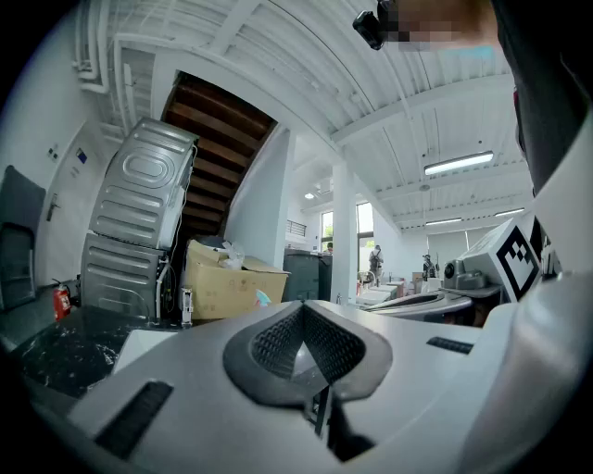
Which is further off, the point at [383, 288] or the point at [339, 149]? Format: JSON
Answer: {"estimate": "point at [383, 288]"}
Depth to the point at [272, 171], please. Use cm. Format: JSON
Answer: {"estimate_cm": 152}
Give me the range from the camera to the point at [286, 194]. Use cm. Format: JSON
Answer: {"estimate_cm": 131}
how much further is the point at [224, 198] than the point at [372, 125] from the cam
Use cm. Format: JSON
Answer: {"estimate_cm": 73}
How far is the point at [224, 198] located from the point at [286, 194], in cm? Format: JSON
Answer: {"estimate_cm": 133}
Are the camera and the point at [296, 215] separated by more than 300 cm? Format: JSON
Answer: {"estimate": true}
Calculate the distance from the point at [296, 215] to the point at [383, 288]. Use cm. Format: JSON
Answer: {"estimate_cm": 287}
